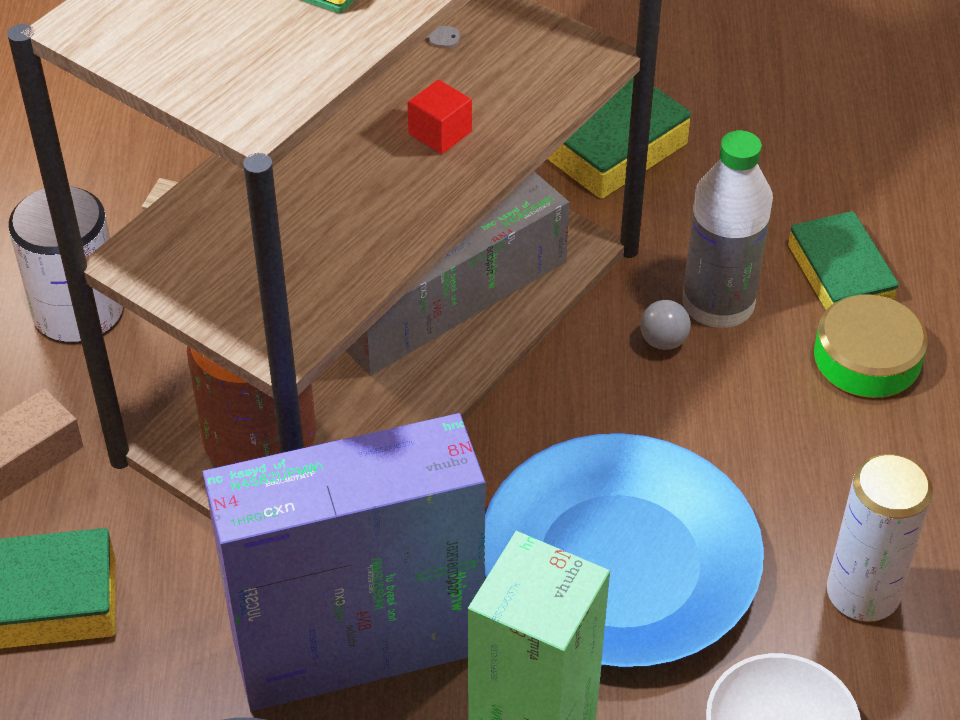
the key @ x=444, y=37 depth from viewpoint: 1.4 m.
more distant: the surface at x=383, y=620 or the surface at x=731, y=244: The surface at x=731, y=244.
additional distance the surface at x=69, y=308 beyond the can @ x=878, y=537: 0.2 m.
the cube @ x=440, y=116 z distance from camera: 1.3 m.
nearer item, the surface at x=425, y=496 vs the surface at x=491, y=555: The surface at x=425, y=496.
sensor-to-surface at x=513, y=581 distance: 1.1 m.
